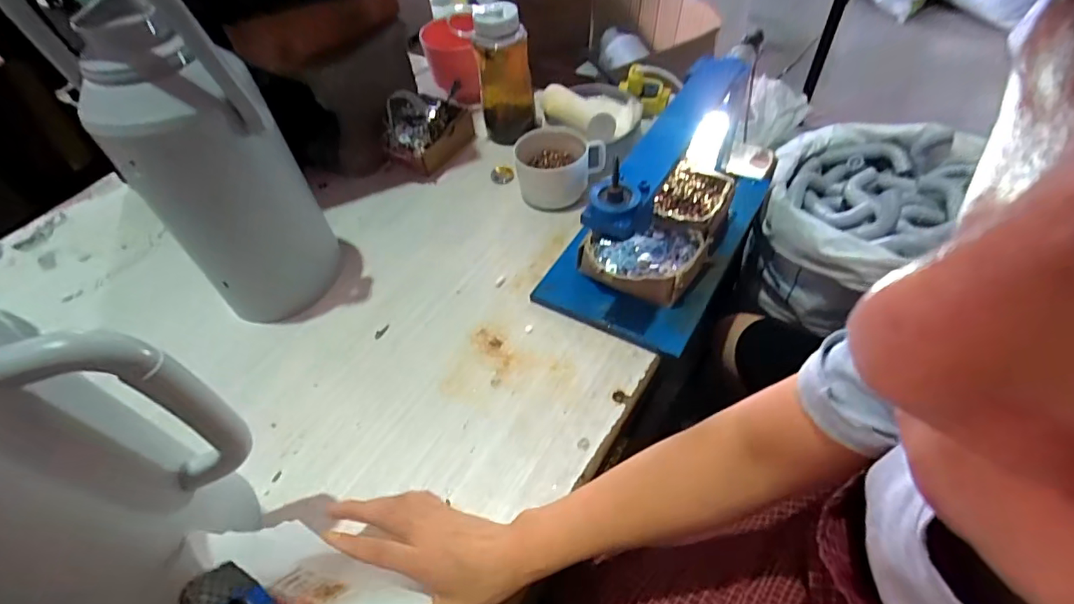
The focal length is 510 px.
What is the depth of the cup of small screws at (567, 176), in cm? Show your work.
Edge pixels: (514, 160), (606, 160)
True size ≈ 13.7 cm
Size in pixels = 606 − 514 = 92 px
Distance from the camera = focal length × true size ÷ size in pixels = 510 × 13.7 ÷ 92 = 75.9 cm
